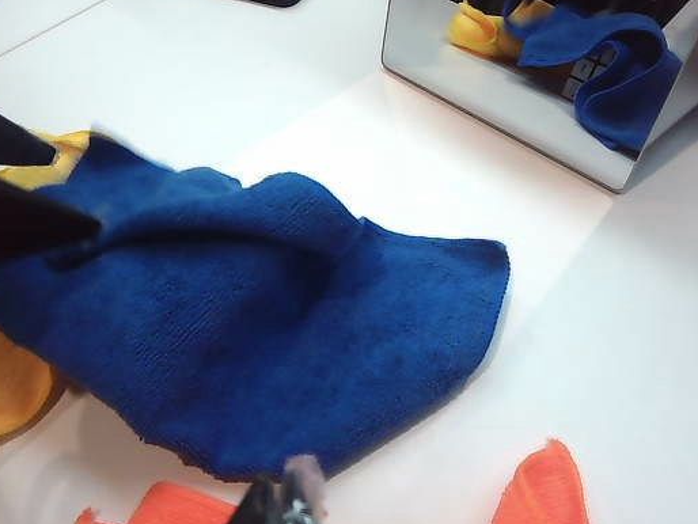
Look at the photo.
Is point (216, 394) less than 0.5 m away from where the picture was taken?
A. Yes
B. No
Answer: A
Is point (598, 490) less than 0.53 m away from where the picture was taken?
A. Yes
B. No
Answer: A
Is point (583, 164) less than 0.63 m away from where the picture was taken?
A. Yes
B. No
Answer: A
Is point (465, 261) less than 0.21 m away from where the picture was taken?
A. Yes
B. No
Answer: B
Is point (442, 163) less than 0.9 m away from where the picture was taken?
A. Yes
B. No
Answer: A
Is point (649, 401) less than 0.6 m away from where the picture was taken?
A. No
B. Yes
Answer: B
